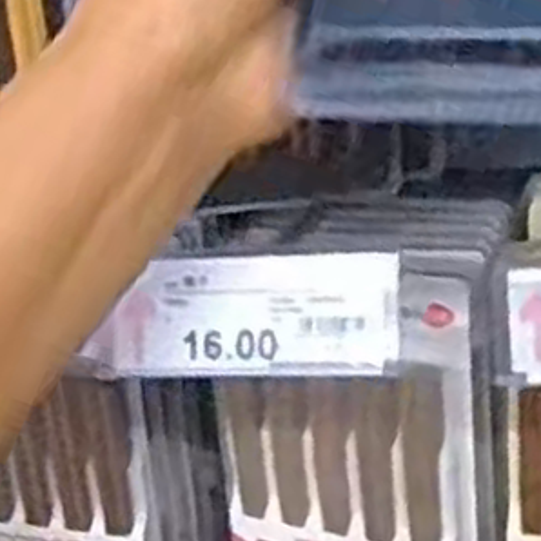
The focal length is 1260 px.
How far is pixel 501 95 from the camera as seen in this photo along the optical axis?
0.298 m

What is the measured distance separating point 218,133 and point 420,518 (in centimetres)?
25.7

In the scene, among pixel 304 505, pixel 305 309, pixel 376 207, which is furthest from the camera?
pixel 304 505

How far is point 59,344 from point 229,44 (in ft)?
0.285

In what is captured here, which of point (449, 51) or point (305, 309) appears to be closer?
point (449, 51)

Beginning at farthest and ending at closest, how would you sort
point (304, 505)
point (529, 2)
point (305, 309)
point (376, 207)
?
point (304, 505), point (376, 207), point (305, 309), point (529, 2)

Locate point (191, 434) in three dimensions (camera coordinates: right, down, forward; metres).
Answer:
(-0.038, 0.078, 0.600)

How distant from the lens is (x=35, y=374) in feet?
1.061

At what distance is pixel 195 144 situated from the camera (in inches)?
12.45

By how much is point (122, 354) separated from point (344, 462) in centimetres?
15.3

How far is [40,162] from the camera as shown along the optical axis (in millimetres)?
305

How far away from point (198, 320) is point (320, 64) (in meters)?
0.128

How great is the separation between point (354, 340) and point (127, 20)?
139 millimetres

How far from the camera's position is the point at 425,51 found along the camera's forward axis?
301mm

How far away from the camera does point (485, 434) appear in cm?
51.5

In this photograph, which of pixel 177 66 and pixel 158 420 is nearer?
pixel 177 66

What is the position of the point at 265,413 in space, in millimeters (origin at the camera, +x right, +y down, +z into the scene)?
(-2, 62, 548)

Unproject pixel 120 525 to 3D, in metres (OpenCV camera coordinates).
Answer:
(-0.067, 0.115, 0.560)

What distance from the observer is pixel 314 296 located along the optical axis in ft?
1.327

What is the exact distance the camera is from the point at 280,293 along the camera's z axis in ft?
1.337

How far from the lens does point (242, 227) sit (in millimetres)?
476
